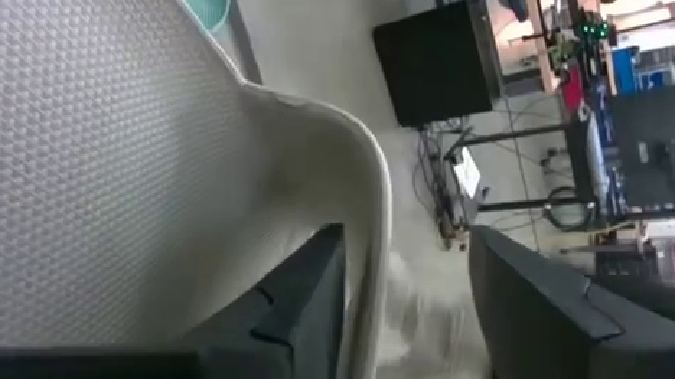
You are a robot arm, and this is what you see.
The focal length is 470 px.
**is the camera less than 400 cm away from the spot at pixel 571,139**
Yes.

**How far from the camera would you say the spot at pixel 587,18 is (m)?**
I'd estimate 2.783 m.

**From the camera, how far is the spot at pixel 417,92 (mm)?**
Somewhere near 2595 mm.

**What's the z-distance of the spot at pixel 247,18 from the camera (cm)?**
The depth is 181.5 cm.

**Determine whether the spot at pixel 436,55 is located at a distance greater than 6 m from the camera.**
No.

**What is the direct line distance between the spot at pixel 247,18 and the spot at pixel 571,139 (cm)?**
approx 203.6 cm

